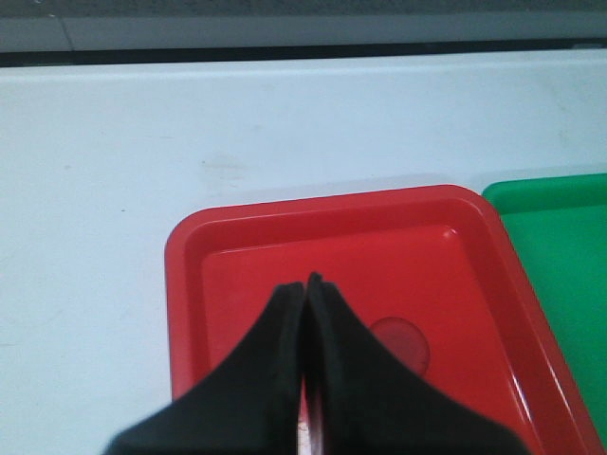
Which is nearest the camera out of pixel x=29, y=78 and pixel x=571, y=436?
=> Pixel x=571, y=436
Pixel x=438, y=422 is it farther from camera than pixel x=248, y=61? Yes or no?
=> No
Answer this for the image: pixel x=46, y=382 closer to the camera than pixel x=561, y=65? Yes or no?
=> Yes
